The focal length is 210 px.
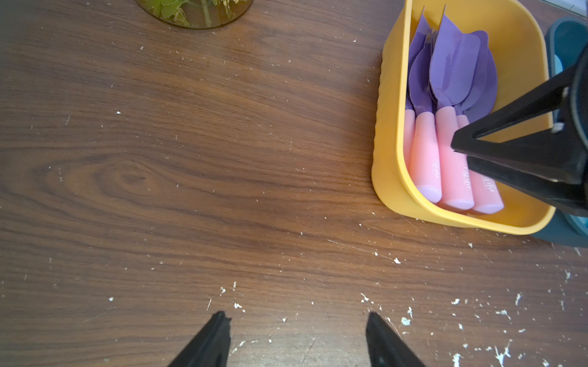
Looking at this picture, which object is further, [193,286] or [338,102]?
[338,102]

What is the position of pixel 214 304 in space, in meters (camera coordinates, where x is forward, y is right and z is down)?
(0.185, -0.071, 0.095)

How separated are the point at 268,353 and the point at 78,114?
0.894 ft

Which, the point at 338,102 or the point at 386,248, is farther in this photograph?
the point at 338,102

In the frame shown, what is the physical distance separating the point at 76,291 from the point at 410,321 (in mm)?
307

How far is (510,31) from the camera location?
0.791 feet

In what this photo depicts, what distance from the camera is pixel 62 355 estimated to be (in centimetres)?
16.1

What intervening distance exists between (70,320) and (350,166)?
0.282 m

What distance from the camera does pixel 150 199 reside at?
19.1cm

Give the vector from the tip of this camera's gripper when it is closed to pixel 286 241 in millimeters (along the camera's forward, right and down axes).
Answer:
(110, -8, -4)

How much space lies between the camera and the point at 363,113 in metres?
0.247

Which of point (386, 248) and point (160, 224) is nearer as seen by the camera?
point (160, 224)

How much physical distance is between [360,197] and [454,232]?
4.66 inches

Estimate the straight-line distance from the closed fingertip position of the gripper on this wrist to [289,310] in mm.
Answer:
114

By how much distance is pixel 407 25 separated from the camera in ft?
0.651

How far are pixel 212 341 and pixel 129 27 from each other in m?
0.293

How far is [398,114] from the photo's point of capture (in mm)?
179

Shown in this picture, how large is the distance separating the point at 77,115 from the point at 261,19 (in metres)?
0.214

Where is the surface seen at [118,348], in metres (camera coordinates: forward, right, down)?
(0.168, -0.144, 0.120)

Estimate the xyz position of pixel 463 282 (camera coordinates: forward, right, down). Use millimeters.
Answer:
(229, 189, 94)

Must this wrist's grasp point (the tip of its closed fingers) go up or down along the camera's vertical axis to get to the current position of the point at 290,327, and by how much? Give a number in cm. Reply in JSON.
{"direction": "down", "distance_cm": 6.8}

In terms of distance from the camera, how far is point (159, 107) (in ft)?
0.679

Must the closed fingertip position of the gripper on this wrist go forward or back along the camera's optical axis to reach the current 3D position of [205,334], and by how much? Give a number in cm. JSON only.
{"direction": "back", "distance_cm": 1.9}

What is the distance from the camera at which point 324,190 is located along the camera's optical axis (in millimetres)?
222

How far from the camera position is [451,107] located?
229 mm
